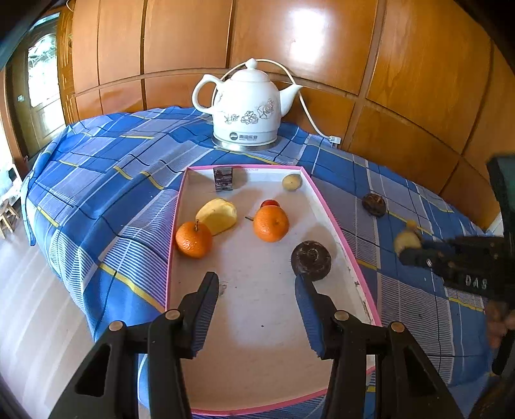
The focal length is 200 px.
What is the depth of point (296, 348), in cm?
15.4
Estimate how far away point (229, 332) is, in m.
0.160
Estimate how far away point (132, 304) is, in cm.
15.0
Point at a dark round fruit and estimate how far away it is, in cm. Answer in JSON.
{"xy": [311, 259], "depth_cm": 19.4}
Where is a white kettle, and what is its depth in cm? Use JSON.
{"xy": [246, 110], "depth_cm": 33.3}
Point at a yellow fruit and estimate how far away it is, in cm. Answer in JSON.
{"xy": [217, 215], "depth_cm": 22.9}
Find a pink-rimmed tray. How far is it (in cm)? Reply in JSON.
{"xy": [175, 232], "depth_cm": 20.2}
